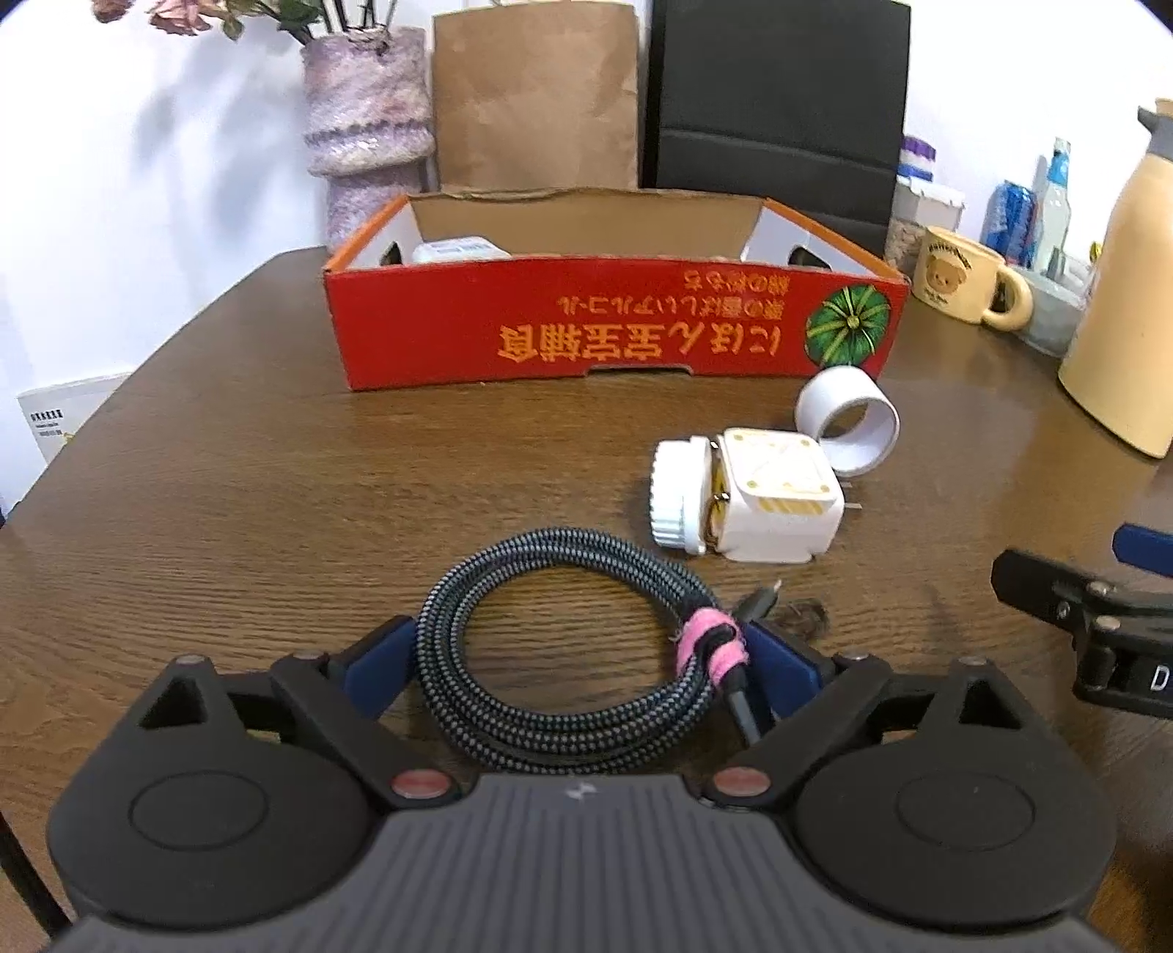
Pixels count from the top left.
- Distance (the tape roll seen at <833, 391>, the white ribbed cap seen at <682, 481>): 0.097 metres.
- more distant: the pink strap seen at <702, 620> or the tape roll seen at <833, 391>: The tape roll.
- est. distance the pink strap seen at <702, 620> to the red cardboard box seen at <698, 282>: 0.182 metres.
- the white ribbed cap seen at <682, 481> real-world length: 0.036 metres.
